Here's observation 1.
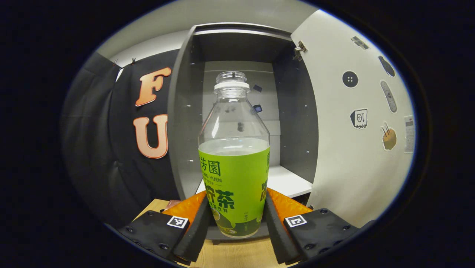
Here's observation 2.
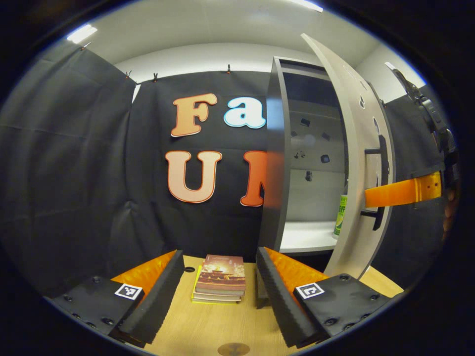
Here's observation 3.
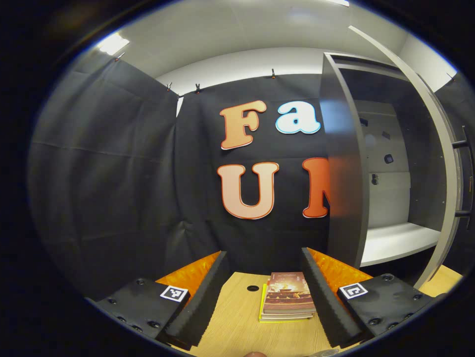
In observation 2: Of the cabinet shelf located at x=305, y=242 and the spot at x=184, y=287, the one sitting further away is the spot at x=184, y=287.
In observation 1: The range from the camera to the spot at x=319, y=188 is 24.8 cm.
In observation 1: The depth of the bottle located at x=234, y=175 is 8.1 cm.
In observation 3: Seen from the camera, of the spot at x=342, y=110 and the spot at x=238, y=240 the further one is the spot at x=238, y=240.
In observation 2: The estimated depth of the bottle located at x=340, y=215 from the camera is 40.3 cm.
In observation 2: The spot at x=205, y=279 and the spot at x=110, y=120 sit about 101.4 cm from each other.
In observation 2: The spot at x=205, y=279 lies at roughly 45.1 cm from the camera.
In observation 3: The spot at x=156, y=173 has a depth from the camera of 78.0 cm.
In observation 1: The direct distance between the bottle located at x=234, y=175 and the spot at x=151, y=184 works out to 95.7 cm.
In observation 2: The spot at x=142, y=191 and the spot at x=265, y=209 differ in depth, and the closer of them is the spot at x=265, y=209.
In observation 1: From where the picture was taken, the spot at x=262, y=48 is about 40.4 cm away.
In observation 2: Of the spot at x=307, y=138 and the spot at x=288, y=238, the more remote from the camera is the spot at x=307, y=138.
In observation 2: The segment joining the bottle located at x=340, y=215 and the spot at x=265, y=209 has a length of 29.4 cm.
